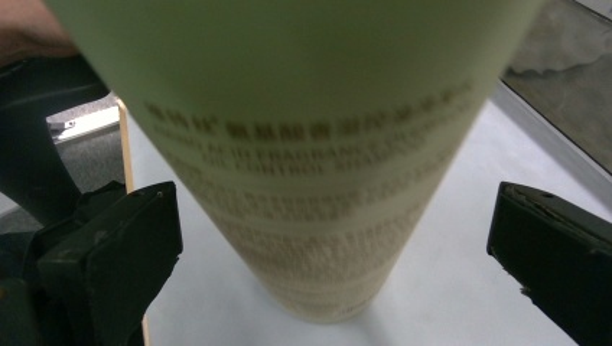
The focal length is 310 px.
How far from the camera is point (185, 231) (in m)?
0.21

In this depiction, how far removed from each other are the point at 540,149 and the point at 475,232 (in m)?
0.09

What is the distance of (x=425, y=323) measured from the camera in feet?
0.55

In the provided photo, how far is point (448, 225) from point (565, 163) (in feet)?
0.33

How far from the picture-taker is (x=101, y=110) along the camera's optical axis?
1501 mm

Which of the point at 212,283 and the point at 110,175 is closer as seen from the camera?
the point at 212,283

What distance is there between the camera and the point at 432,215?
201 mm

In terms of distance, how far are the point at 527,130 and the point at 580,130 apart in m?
0.03

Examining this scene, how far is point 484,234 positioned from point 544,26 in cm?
14.7

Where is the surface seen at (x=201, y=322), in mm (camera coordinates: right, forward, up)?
(-59, 178, -85)

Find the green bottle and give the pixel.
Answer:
[318,144]

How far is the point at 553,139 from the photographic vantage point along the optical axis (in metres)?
0.23

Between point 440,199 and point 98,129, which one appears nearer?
point 440,199

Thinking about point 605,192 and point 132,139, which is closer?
point 605,192

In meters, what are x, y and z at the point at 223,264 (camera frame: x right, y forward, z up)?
(-0.051, 0.195, -0.057)

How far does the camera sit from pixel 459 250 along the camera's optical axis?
0.616ft

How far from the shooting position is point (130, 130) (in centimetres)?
26.6

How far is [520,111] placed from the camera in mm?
243
